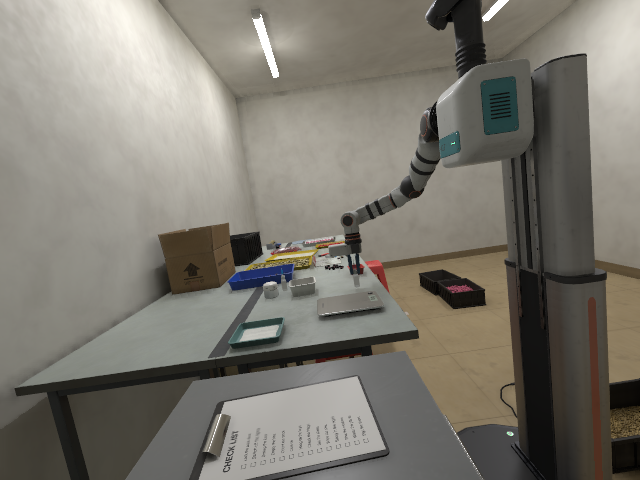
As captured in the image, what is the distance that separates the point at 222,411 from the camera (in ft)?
2.10

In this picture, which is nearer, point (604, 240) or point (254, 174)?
point (604, 240)

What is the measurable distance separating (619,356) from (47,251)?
2.80m

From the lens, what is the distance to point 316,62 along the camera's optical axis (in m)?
3.54

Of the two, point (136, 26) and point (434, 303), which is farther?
point (434, 303)

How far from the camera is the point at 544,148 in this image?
0.70 metres

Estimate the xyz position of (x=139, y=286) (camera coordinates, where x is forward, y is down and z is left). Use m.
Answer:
(1.491, 0.226, 0.876)

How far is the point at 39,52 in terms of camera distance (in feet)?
3.64

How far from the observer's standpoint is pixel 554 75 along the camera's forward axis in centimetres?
64.9

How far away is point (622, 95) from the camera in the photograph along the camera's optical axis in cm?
272.4

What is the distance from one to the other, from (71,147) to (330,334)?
121.9cm

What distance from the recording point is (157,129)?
1903 millimetres

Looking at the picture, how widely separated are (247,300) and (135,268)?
609 mm

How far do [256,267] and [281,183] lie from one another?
8.632ft

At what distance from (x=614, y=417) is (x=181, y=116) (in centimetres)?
303.4

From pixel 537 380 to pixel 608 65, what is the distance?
3459 millimetres

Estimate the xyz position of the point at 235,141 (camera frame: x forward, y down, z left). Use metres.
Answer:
(3.903, -1.252, 1.074)

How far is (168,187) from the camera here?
76.19 inches

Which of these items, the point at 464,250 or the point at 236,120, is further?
the point at 464,250

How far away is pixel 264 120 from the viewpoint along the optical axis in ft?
14.11

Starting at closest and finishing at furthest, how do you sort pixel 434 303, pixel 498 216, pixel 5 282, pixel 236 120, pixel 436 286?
pixel 5 282, pixel 434 303, pixel 436 286, pixel 236 120, pixel 498 216

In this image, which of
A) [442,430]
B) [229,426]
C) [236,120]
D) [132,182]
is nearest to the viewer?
[442,430]

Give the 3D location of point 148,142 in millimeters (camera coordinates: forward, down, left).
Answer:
(1773, -563, 990)
